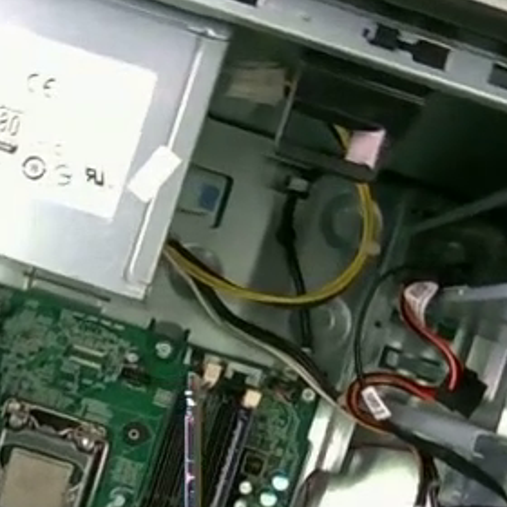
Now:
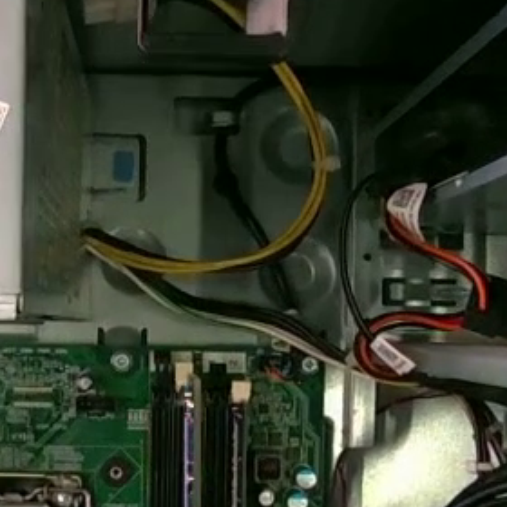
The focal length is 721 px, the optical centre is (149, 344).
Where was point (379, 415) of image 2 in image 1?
[350, 451]
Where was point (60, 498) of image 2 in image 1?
[85, 441]
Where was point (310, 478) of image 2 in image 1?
[283, 483]
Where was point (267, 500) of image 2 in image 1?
[245, 489]
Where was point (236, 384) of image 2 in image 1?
[249, 393]
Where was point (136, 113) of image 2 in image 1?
[232, 158]
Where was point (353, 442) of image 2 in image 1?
[324, 466]
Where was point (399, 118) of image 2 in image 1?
[434, 227]
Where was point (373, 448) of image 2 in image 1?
[338, 475]
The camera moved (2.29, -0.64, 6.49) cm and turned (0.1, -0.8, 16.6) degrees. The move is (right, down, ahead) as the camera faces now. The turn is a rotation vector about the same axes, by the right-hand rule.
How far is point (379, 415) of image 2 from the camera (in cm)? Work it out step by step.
In image 1: (350, 451)
Lens distortion: small
Without the rotation = (350, 451) rotated by (-0.1, 0.8, -16.6) degrees = (383, 389)
Shift in y = 389 − 415 = -26 px
Pixels from centre = 389 − 344 = 45 px
Depth = (focal length × move down − pixels from centre × move ahead) ÷ shift = (721 × (-0.64) − 45 × 6.49) ÷ (-26) = (-461.44 − 292.05) ÷ (-26) = -753.49 ÷ (-26) = 29.0 cm
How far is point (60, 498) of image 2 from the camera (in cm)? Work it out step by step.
In image 1: (85, 441)
Lens distortion: small
Without the rotation = (85, 441) rotated by (-0.1, 0.8, -16.6) degrees = (126, 455)
Shift in x = 126 − 60 = 66 px
Pixels from centre = 126 − 149 = -23 px
Depth = (focal length × move right − pixels from centre × move ahead) ÷ shift = (721 × 2.29 − (-23) × 6.49) ÷ 66 = (1651.09 − (-149.27)) ÷ 66 = 1800.36 ÷ 66 = 27.3 cm
